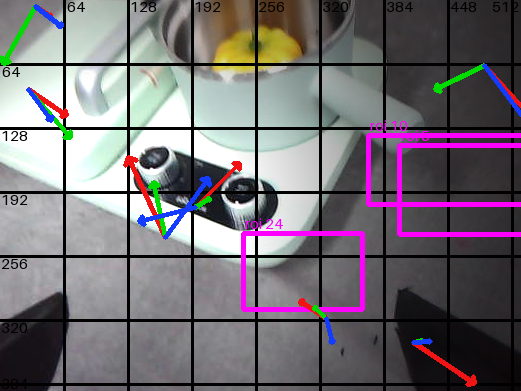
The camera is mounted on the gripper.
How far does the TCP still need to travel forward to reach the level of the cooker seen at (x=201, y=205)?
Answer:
roughly 24.6 cm
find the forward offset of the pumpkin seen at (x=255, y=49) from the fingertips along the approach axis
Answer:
roughly 30.9 cm
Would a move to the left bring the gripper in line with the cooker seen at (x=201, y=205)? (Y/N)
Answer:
Y
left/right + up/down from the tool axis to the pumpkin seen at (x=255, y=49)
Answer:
right: 2.1 cm / up: 4.0 cm
